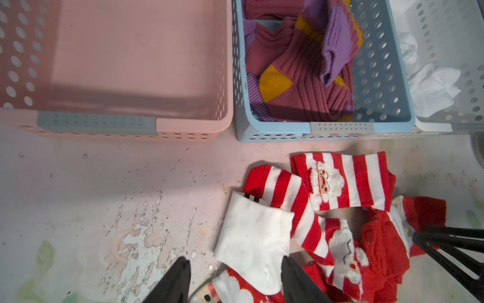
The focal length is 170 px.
[request] Would you say the blue basket seen at <384, 107> is less than 500 millimeters from the gripper's fingertips? (Y/N)
[reply] Y
